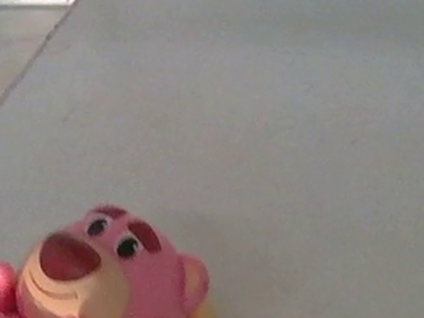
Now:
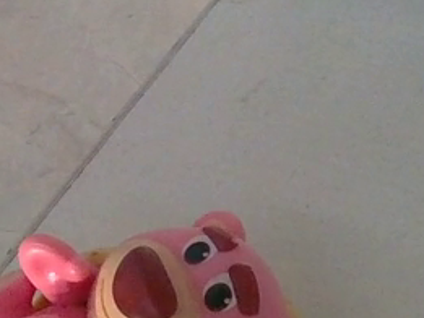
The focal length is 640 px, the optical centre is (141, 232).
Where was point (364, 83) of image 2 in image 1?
[154, 92]
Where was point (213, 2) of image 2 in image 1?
[39, 52]
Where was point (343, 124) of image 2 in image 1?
[139, 121]
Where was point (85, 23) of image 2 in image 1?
out of view
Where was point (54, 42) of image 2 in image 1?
out of view
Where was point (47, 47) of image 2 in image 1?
out of view
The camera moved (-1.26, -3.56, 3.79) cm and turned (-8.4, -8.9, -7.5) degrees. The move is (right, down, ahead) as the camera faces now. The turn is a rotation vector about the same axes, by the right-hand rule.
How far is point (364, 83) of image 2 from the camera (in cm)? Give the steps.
Same point in image 1: (154, 92)
Lens distortion: small
Without the rotation = (154, 92) rotated by (8.4, 8.9, 7.5) degrees = (283, -4)
Parallax in y = -4 - 83 = -87 px
Pixels from centre = -4 - 232 = -236 px
Depth = (focal length * move down - pixels from centre * move ahead) / parallax = (640 * (-3.56) - (-236) * 3.79) / (-87) = (-2278.4 - (-894.44)) / (-87) = -1383.96 / (-87) = 15.9 cm
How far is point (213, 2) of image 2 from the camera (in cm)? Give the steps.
Same point in image 1: (39, 52)
Lens distortion: small
Without the rotation = (39, 52) rotated by (8.4, 8.9, 7.5) degrees = (168, -58)
Parallax in y = -58 - 2 = -60 px
Pixels from centre = -58 - 232 = -290 px
Depth = (focal length * move down - pixels from centre * move ahead) / parallax = (640 * (-3.56) - (-290) * 3.79) / (-60) = (-2278.4 - (-1099.1)) / (-60) = -1179.3 / (-60) = 19.7 cm
